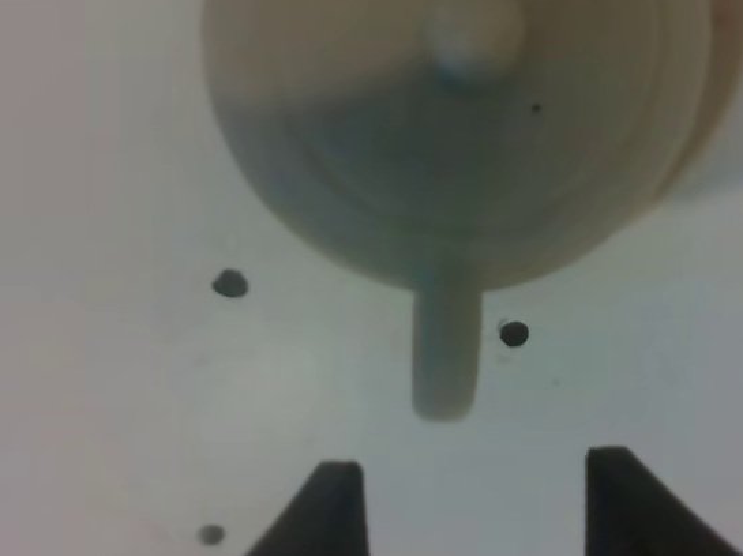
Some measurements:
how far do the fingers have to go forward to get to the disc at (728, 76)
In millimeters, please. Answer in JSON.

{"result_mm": 94}

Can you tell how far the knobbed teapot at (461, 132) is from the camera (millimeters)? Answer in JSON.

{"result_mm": 192}

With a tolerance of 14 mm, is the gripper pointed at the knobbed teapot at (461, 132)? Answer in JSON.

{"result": false}

